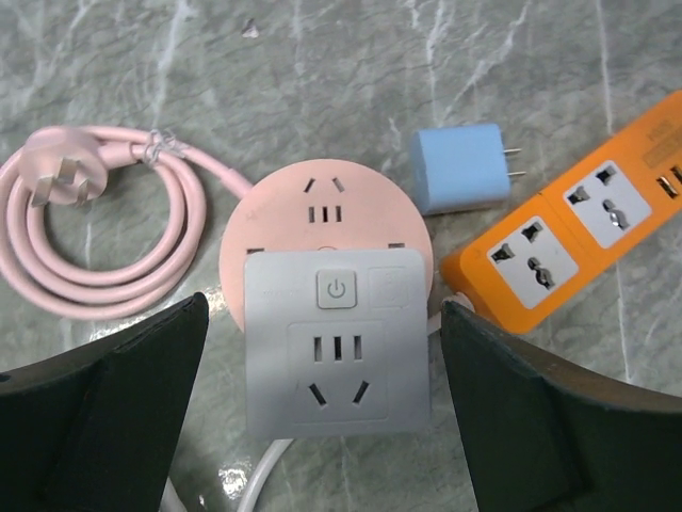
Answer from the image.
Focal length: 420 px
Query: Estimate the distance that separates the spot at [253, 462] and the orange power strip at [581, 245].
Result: 19.4 centimeters
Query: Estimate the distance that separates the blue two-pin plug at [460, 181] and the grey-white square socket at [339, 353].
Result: 11.7 centimeters
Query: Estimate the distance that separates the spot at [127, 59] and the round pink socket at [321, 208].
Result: 14.7 centimeters
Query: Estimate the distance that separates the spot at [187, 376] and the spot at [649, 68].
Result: 30.4 centimeters
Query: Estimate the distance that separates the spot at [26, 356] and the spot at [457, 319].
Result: 21.5 centimeters
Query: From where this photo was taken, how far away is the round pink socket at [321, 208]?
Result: 19.7 centimeters
